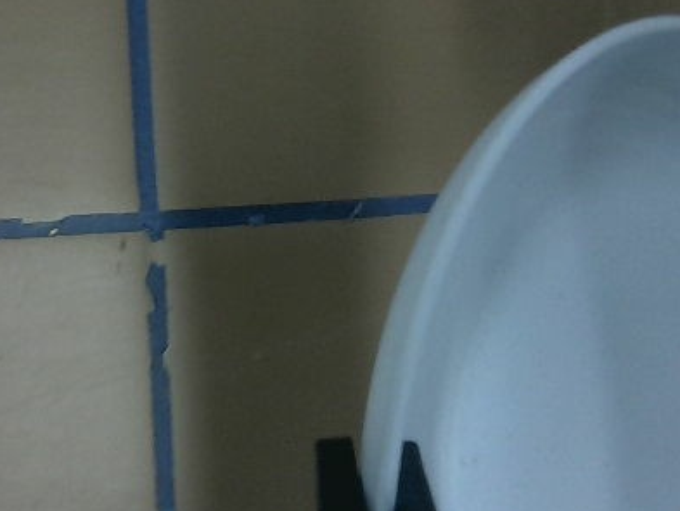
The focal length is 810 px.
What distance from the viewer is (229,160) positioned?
402 mm

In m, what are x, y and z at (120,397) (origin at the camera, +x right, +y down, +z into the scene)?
(-0.115, 0.074, 0.424)

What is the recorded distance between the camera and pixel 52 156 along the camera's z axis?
388 mm

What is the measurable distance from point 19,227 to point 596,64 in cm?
30.1

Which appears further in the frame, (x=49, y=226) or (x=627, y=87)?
(x=49, y=226)

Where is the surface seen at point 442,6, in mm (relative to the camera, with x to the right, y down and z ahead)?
(51, -124, 398)

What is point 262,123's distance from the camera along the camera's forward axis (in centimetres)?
40.0

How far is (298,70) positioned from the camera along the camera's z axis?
1.298 ft

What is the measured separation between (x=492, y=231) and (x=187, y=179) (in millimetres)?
238

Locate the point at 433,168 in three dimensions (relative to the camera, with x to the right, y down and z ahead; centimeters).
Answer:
(4.8, -4.5, 41.9)

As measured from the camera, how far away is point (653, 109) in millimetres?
207

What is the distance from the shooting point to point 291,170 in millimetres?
408

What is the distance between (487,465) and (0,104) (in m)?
0.291

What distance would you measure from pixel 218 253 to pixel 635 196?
9.54 inches

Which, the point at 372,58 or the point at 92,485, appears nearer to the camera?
the point at 372,58

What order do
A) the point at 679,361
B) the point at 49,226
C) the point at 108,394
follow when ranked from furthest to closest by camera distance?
the point at 108,394 → the point at 49,226 → the point at 679,361

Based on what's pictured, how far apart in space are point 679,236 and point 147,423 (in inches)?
11.70

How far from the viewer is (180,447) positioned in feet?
1.431

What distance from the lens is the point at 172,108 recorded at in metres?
0.391

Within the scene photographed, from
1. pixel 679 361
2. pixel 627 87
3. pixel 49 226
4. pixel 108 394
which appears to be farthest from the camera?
pixel 108 394

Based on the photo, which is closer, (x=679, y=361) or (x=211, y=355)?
(x=679, y=361)

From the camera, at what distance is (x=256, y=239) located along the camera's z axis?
1.358 feet

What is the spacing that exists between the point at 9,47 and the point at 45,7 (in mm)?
26
